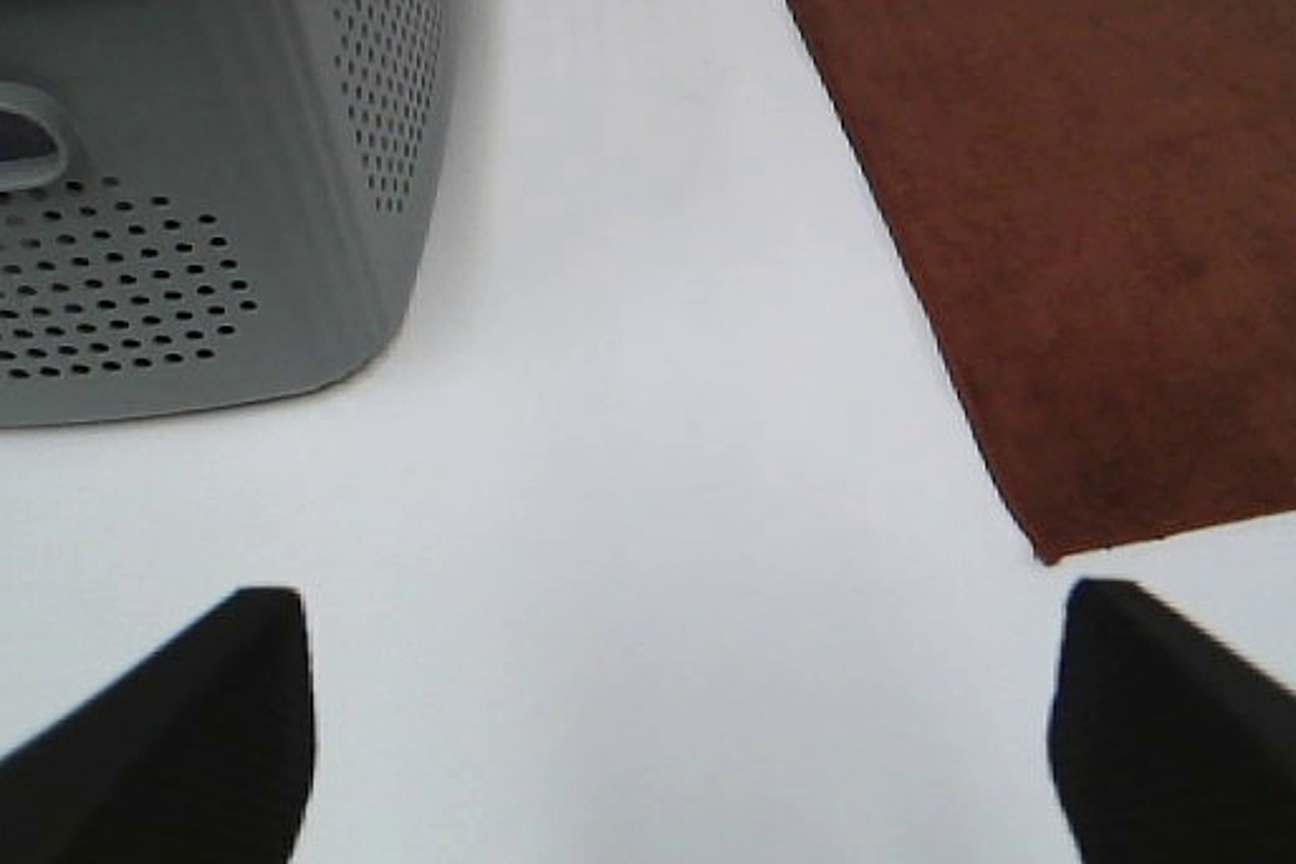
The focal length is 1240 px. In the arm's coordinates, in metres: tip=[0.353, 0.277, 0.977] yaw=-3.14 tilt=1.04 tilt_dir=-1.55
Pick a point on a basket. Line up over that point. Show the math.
Basket: pixel (183, 223)
Spot straight below the gripper: below the picture
Offset right in the picture: about -0.151 m
Offset up in the picture: about 0.213 m
Picture right, in the arm's axes = (cos(yaw), sin(yaw)) = (cos(-3.14), sin(-3.14)) = (-1.000, -0.002)
Picture up, in the arm's axes = (-sin(yaw), cos(yaw)) = (0.002, -1.000)
Move = offset right * picture right + offset up * picture up = -0.151 * (-1.000, -0.002) + 0.213 * (0.002, -1.000) = (0.151, -0.213) m
Goal = tip + move = (0.353, 0.277) + (0.151, -0.213) = (0.504, 0.064) m
Distance to move = sqrt(0.151^2 + (-0.213)^2) = 0.261 m
Already lined up (within 0.02 m)? 0.261 >= 0.02, so no
